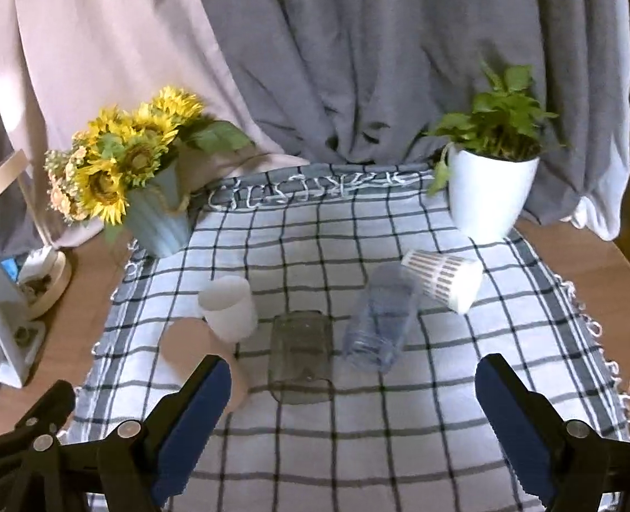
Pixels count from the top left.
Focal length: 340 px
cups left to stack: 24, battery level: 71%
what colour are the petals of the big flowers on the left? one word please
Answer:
yellow
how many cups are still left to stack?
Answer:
there are 24 cups left to stack.
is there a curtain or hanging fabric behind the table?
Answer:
yes, there is fabric hanging behind the table.
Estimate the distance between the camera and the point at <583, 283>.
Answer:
approximately 403 millimetres
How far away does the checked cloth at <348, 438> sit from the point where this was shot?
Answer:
approximately 314 millimetres
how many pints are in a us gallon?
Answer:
there are 8 pints in a us gallon.
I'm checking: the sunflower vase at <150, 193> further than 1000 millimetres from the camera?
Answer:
no
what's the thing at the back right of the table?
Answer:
a leafy potted plant
